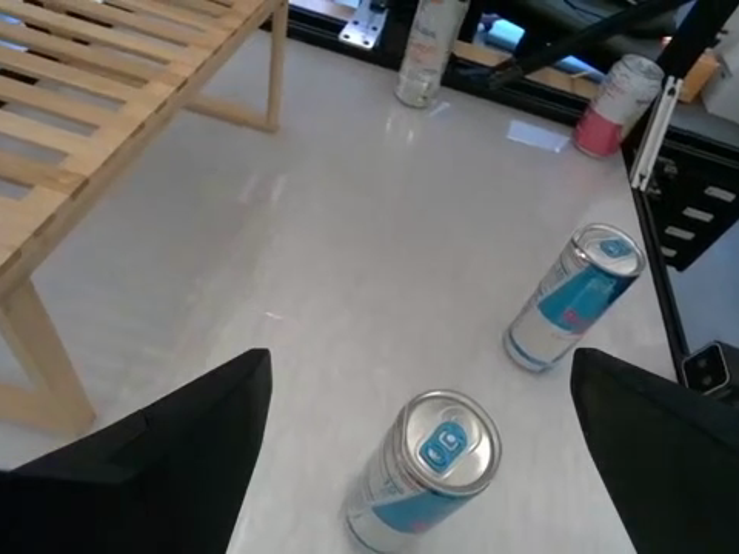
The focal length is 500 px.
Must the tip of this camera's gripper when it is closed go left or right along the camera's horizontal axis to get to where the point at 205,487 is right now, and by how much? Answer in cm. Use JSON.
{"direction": "left", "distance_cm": 3.6}

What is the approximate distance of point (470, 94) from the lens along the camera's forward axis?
2.396 feet

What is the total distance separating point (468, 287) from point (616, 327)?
0.15 m

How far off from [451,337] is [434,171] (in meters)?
0.23

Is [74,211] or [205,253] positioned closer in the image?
[74,211]

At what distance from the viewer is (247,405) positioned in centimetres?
9.2

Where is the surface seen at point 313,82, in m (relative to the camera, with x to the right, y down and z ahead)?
(-0.074, -0.257, 0.658)

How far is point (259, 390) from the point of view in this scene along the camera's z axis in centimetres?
9.9

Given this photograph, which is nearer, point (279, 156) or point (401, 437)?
point (401, 437)

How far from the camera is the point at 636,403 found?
81mm

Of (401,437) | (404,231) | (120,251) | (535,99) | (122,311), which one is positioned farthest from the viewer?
(535,99)

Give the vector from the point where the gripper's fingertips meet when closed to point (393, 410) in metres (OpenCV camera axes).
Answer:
(0.008, 0.082, 0.273)

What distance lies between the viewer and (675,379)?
46.4 centimetres

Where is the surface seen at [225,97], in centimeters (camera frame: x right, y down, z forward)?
(-17.1, -21.3, 59.3)

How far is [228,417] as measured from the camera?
0.08 metres

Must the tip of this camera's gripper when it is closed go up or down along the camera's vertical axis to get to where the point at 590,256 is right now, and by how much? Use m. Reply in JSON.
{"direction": "up", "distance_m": 0.034}

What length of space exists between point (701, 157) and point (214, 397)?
0.86 meters

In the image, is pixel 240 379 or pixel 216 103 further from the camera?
pixel 216 103

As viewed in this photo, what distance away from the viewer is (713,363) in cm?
42.9

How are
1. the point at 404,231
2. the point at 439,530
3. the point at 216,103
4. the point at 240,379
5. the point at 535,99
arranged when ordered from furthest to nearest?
the point at 535,99 > the point at 216,103 > the point at 404,231 > the point at 439,530 > the point at 240,379

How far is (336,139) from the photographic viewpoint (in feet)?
1.94

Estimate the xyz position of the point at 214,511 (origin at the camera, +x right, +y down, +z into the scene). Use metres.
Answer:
(-0.025, 0.038, 0.080)

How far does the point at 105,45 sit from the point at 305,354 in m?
0.25

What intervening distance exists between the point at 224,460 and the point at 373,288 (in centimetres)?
37.5

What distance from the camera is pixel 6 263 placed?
20.3 cm

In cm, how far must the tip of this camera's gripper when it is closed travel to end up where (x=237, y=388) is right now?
4.0

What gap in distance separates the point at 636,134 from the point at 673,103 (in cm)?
5.8
